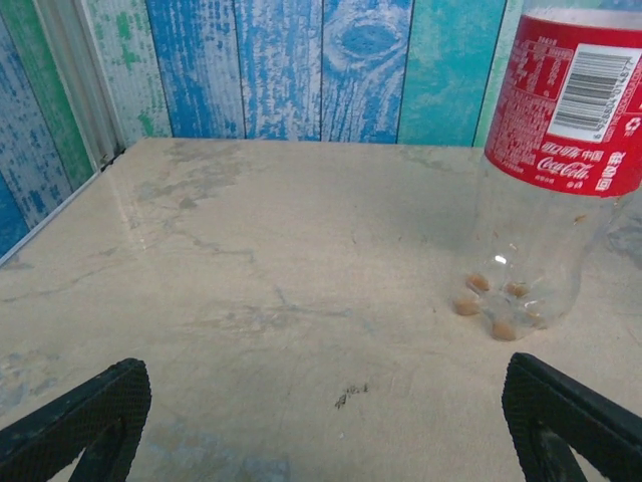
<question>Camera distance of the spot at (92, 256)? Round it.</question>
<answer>approx. 30 cm</answer>
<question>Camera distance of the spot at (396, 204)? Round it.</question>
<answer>approx. 36 cm</answer>
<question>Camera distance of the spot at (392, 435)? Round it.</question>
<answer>approx. 19 cm</answer>
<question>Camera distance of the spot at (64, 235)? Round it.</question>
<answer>approx. 32 cm</answer>
